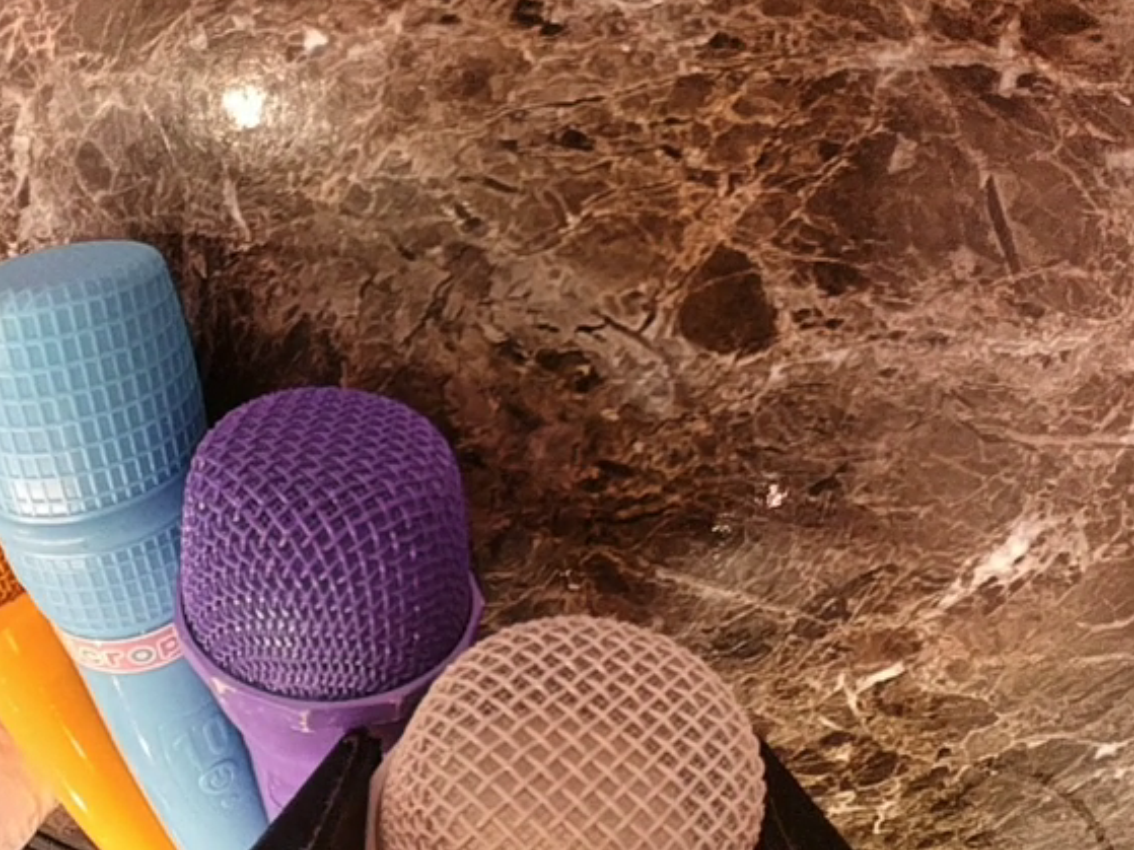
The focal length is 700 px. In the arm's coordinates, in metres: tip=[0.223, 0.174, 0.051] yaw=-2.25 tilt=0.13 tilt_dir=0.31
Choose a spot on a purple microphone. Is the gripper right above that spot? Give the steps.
Purple microphone: pixel (329, 597)
Where the gripper would land: (571, 609)
Offset right in the picture ~ -0.026 m
Offset up in the picture ~ 0.033 m
Picture right, in the arm's axes = (cos(yaw), sin(yaw)) = (cos(-2.25), sin(-2.25)) = (-0.628, -0.778)
Picture up, in the arm's axes = (-sin(yaw), cos(yaw)) = (0.778, -0.628)
Move = offset right * picture right + offset up * picture up = -0.026 * (-0.628, -0.778) + 0.033 * (0.778, -0.628) = (0.042, 0.000) m
Target = tip + move = (0.223, 0.174) + (0.042, 0.000) = (0.265, 0.174) m
Length of the move = sqrt(0.042**2 + 0.000**2) = 0.042 m
Lined up (within 0.02 m)? 0.042 >= 0.02, so no
